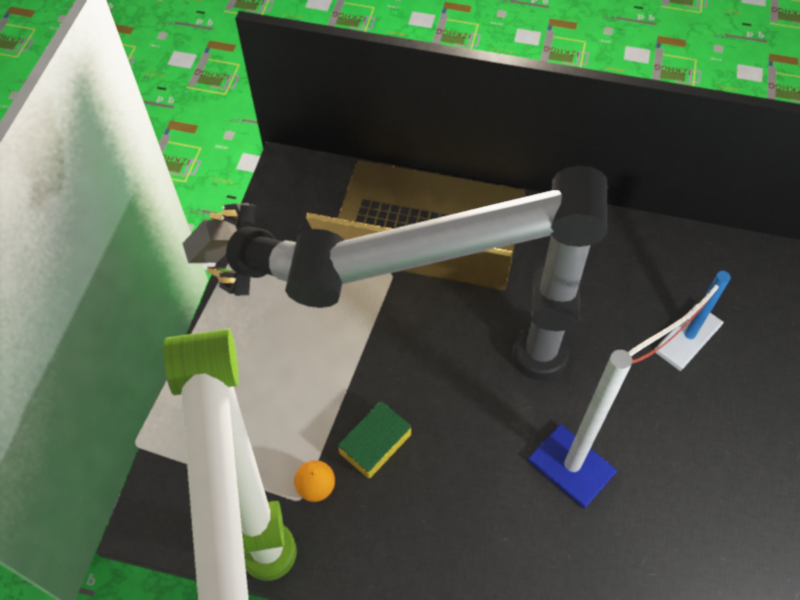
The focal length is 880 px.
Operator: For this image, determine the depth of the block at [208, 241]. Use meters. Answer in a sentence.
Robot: Its depth is about 1.30m.
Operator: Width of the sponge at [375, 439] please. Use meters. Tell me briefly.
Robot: 0.07m, roughly.
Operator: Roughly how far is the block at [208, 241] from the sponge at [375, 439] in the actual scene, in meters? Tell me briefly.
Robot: About 0.41m apart.
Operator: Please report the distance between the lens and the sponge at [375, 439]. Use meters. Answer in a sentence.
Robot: Its depth is about 1.40m.
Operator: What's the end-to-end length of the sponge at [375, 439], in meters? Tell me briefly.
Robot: Approximately 0.11m.
